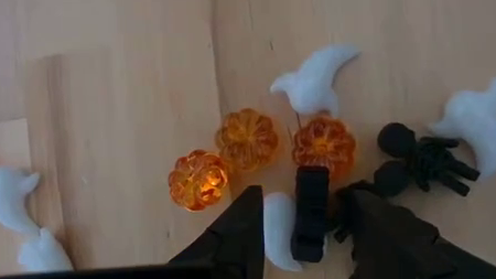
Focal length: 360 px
Query: Find the small white ghost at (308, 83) in the image. Is the orange bead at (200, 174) to the right or left of it?
Result: Left.
Query: To reach the orange bead in this image, which way should the small white ghost go vertically?
Result: Down.
Query: Does a 5 cm forward stroke of the gripper carry the fingertips past the orange bead?
Result: Yep.
